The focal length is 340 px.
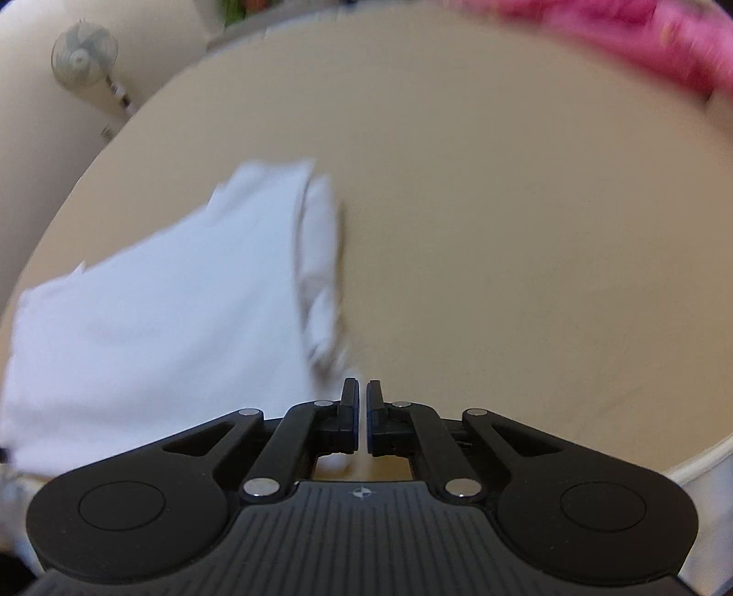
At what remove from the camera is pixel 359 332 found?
0.24 metres

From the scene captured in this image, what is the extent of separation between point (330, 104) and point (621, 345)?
1.623 feet

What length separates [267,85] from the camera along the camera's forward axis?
595 mm

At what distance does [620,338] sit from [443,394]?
0.14 meters

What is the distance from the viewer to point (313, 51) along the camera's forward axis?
0.69 metres

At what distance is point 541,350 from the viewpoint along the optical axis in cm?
20.5

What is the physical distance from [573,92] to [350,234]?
17.49 inches

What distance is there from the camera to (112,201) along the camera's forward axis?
1.620 ft

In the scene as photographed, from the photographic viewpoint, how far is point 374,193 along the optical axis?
1.047ft

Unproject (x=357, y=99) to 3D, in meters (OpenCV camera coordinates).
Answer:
(-0.018, -0.317, 0.454)

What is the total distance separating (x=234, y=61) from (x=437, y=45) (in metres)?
0.74

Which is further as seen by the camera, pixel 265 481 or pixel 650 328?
pixel 650 328

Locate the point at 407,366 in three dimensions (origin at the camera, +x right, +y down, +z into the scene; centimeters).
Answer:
(2.5, 3.8, 22.1)

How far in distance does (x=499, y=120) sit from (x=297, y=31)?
3.498 ft

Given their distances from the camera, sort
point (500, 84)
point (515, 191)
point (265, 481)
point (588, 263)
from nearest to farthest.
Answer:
point (265, 481) < point (588, 263) < point (515, 191) < point (500, 84)

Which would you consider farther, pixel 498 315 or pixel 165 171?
pixel 165 171

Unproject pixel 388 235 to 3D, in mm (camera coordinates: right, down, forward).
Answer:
(17, -61, 286)

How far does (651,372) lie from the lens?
0.17 m

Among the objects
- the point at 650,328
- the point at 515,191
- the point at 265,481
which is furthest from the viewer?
the point at 515,191

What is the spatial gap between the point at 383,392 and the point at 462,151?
26.6cm

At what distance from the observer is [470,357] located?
8.45 inches

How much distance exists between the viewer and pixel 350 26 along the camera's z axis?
808 millimetres
